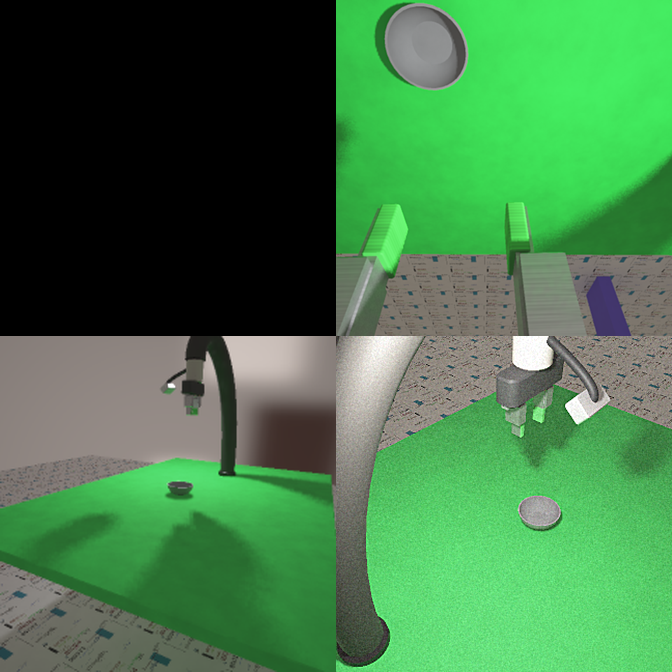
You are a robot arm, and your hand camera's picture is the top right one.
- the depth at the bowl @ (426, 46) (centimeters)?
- 34.6cm
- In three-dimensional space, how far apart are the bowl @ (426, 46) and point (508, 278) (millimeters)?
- 2470mm
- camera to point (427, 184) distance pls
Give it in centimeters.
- 51.9cm
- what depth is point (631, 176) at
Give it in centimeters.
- 52.3cm
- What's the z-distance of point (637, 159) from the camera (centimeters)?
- 49.6cm
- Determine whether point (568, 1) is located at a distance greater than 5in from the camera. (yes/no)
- yes
